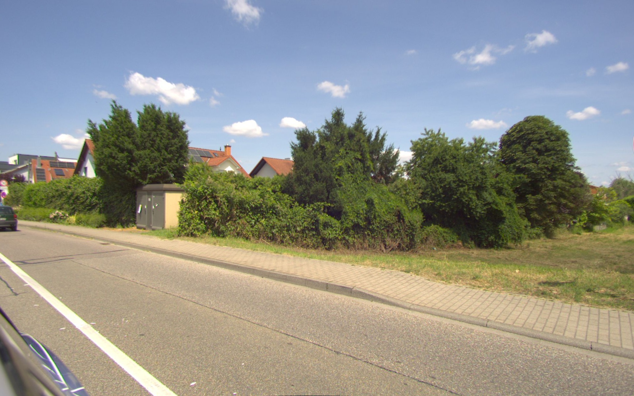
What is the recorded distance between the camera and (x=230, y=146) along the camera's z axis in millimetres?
43467

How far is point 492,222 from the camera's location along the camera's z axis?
78.3 feet

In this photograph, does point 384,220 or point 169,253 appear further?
point 384,220

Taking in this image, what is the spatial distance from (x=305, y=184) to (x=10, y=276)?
42.8 feet

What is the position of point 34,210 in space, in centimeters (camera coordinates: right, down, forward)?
(-2402, 114, 2848)

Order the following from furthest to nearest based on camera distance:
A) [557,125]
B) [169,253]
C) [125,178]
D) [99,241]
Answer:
[557,125] → [125,178] → [99,241] → [169,253]

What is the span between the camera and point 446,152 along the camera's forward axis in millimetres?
23709

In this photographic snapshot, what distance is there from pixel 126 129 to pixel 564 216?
36.9 meters

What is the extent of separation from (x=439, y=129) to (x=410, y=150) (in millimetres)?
3207

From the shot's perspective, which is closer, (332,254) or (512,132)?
(332,254)

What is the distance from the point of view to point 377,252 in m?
17.7

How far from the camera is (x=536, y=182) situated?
3168cm

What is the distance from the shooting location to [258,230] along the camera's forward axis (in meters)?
14.4

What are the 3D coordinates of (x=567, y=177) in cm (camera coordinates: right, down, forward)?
(2419, -176, 3117)

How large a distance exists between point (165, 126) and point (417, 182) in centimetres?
1807

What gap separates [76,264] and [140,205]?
353 inches

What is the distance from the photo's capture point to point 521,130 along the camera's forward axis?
109ft

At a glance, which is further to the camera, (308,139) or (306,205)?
(308,139)

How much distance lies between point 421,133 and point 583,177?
867 inches

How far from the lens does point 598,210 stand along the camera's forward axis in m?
40.4

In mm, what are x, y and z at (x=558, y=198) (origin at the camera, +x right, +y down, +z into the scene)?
(23797, 171, 31841)

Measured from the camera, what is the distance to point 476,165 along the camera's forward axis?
75.5 feet

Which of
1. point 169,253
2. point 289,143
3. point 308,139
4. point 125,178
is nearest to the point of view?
point 169,253
